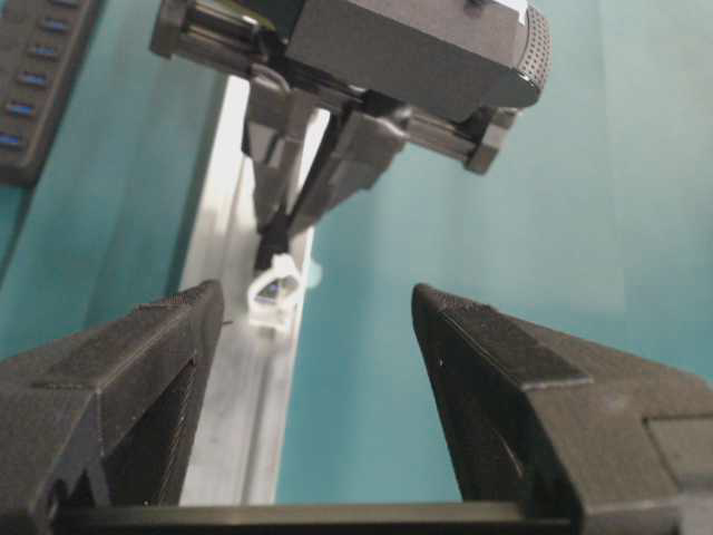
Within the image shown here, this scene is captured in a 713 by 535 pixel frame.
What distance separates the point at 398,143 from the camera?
0.26 m

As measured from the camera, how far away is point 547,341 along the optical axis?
4.02 inches

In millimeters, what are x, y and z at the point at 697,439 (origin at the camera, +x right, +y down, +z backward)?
(37, 18, -74)

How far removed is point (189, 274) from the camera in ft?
1.12

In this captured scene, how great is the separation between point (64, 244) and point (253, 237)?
3.78 inches

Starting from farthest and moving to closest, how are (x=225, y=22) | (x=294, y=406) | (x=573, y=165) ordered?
(x=573, y=165), (x=294, y=406), (x=225, y=22)

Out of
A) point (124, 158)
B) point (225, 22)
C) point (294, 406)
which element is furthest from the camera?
point (124, 158)

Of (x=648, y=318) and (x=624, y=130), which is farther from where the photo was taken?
(x=624, y=130)

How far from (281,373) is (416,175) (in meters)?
0.16

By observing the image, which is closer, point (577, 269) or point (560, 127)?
point (577, 269)

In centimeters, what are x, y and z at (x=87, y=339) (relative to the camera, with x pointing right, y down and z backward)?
(-3.8, 1.1, -10.5)

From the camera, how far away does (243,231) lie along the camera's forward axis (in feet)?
1.21

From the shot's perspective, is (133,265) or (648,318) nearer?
(133,265)

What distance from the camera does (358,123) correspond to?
24.7 cm

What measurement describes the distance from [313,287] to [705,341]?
0.771 feet

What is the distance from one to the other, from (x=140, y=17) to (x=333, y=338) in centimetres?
23.6

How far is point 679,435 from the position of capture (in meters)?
0.07

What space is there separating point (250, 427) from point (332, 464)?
0.04 meters

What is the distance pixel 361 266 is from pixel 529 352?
0.29m

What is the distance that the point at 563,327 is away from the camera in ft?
1.31

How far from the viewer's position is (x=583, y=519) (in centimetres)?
6.6

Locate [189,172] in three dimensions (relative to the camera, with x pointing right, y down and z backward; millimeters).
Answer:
(-85, -51, -396)

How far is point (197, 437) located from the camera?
32.0 centimetres
